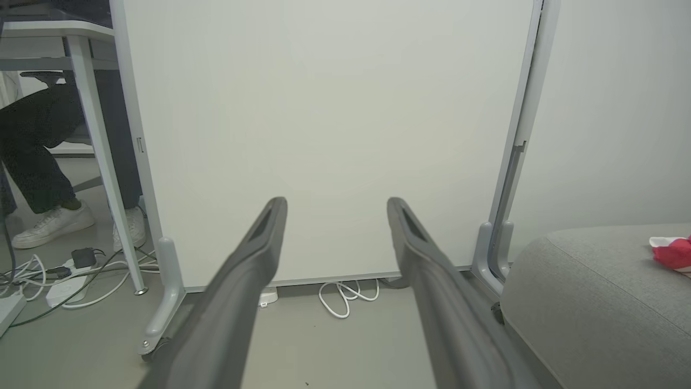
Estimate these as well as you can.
As seen in the photo, which lies farther from the camera: pixel x=481, y=265 or the grey seat at x=594, y=303? Tell me briefly.
Pixel x=481, y=265, I'd say.
What is the distance between the camera and pixel x=521, y=91? In cm, please. Tell me briefly.
Estimated at 72.8 centimetres.
Depth estimate for pixel x=360, y=89, please. In cm, please. Tell me briefly.
About 66.3 centimetres from the camera.
Kindly provide the distance between pixel x=530, y=76 and the grey seat at x=594, y=303. In cm, please. Tell me briefly.
Roughly 59.6 centimetres.
In three-dimensional space, how far apart are pixel x=94, y=95 and pixel x=521, y=91? In cm, please. Answer in a sentence.
It comes to 118.9 centimetres.
Do you think pixel x=251, y=41 or pixel x=94, y=95 is closer to the camera? Answer in a sentence.
Pixel x=251, y=41 is nearer the lens.
need distance pixel x=481, y=265 to pixel x=251, y=41
In cm, please. Tell me briefly.
Straight line: 96.1 centimetres.
